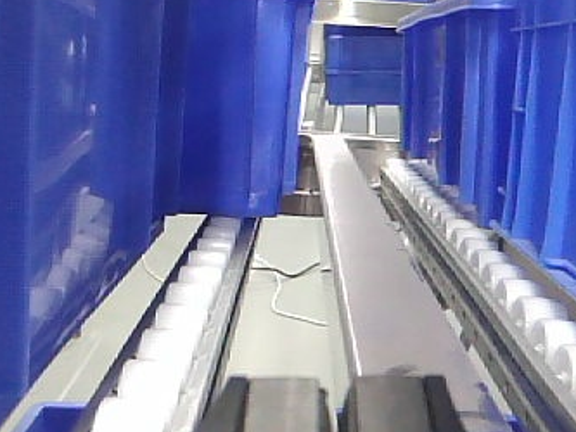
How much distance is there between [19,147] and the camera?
241 mm

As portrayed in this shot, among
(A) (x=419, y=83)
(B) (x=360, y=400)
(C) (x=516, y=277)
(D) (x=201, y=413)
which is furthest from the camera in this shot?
(A) (x=419, y=83)

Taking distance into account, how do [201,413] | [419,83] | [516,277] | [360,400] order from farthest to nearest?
[419,83]
[516,277]
[201,413]
[360,400]

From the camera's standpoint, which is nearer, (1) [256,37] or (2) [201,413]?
(2) [201,413]

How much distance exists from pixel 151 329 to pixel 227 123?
22.8cm

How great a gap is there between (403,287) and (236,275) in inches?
5.00

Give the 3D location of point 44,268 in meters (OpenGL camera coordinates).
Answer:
(-0.079, -0.017, -0.283)

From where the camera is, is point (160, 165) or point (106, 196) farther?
point (160, 165)

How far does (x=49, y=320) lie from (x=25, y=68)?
0.098 meters

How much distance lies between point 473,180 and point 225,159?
18.0 centimetres

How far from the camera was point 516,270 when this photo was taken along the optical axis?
1.729 feet

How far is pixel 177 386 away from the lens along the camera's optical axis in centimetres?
34.7

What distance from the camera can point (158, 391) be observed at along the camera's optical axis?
0.339m

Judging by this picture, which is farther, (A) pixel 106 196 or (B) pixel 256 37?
(B) pixel 256 37

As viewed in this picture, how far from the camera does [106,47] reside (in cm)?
35.6

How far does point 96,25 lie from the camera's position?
0.336 meters

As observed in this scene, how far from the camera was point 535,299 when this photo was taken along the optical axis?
461mm

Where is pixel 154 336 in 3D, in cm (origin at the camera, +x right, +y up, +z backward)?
(-6.1, -5.5, -39.7)

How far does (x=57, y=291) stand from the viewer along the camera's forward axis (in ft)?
1.002

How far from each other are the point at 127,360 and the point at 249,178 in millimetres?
266

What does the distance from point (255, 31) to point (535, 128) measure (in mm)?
217

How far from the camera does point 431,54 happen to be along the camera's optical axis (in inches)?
31.90

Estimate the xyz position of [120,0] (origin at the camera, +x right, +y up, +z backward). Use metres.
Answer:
(-0.072, 0.092, -0.368)
